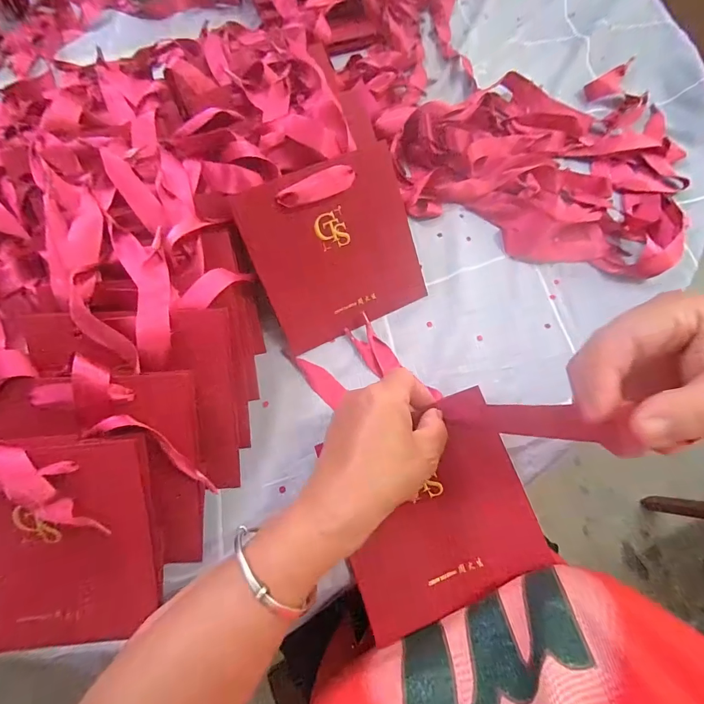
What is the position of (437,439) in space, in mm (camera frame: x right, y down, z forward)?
(57, 58, 251)

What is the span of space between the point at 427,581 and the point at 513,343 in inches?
8.20

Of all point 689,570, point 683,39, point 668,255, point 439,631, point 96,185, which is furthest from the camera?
point 689,570

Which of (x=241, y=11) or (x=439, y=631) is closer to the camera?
(x=439, y=631)

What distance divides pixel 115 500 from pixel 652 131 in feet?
2.187

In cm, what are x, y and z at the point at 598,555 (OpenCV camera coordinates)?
(72.1, 59.4, 109.9)

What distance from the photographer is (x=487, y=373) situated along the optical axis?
1.077 ft

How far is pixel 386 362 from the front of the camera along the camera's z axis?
0.327 metres

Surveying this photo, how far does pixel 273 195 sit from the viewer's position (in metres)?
0.289

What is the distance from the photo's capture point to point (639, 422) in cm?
16.2

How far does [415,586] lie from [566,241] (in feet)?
1.147

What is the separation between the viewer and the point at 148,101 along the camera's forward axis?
36.7 cm

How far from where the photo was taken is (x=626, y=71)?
1.668 feet

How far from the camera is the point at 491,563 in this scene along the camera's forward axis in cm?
26.8

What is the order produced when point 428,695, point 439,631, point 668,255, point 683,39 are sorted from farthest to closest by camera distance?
point 683,39 > point 668,255 > point 439,631 > point 428,695

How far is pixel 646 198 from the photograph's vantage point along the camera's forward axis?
40.6 cm

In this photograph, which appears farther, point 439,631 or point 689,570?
point 689,570

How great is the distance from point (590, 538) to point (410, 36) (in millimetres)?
1310

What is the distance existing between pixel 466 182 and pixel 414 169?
0.066 meters

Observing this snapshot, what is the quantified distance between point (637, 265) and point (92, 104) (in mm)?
551

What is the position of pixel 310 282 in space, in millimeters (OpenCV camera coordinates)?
(-35, -59, 321)

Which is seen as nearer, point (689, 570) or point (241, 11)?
point (241, 11)

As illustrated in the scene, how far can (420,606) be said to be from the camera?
25.9 centimetres
